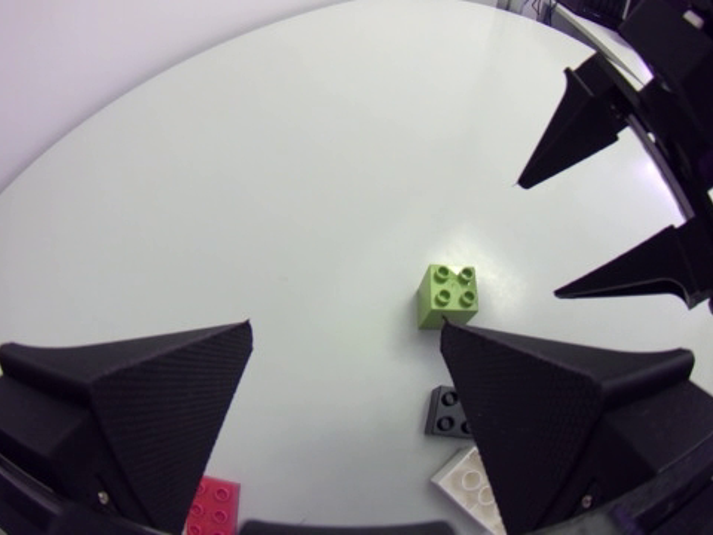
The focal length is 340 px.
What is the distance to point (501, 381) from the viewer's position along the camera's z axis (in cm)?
8.0

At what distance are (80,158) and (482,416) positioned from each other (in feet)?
1.567

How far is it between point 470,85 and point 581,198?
0.212 meters

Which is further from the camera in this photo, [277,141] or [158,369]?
[277,141]

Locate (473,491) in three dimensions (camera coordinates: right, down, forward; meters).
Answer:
(0.070, 0.133, 0.160)

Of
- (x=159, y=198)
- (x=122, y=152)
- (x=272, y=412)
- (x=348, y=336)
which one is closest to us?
(x=272, y=412)

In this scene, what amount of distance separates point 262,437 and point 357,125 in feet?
0.983

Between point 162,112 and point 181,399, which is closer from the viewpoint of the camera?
point 181,399

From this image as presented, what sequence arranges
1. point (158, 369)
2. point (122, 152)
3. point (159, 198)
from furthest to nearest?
point (122, 152) > point (159, 198) > point (158, 369)

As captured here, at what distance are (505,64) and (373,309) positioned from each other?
1.525 feet

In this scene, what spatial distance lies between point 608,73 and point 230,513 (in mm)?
341

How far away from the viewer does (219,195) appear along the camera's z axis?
0.920 feet

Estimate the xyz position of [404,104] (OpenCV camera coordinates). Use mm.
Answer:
(57, -186, 354)

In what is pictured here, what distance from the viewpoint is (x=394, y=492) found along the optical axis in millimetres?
178

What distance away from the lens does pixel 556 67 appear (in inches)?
18.13

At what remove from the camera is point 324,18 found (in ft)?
1.590

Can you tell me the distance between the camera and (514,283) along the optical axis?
9.88 inches

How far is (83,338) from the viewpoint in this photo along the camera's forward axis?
208 mm

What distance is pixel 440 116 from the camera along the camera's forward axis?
34.6 centimetres

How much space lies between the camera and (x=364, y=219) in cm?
27.4

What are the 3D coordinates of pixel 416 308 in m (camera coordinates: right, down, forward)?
(0.043, 0.030, 0.239)

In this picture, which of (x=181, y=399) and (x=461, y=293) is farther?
(x=461, y=293)

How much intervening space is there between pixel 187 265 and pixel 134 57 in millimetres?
384
